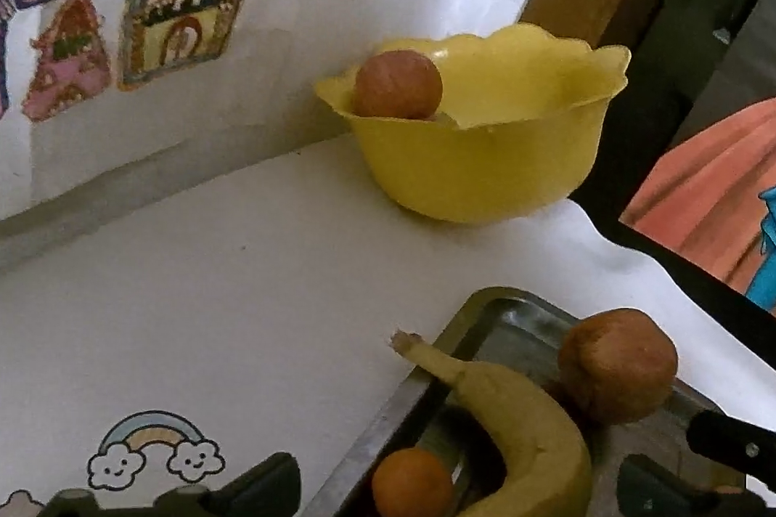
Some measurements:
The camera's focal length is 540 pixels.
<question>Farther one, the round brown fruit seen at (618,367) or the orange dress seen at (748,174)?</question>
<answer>The more distant is the orange dress.</answer>
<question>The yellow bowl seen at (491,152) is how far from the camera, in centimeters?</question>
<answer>The camera is 29.6 cm from the yellow bowl seen at (491,152).</answer>
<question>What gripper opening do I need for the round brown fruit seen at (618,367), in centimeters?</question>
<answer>6.1 cm or so.</answer>
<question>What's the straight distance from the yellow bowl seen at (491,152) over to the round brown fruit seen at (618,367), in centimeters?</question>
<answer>13.9 cm or so.</answer>
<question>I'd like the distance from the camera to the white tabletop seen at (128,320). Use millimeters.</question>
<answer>I'd estimate 225 mm.</answer>
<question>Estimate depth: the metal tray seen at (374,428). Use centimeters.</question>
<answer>Somewhere near 23.0 cm.</answer>
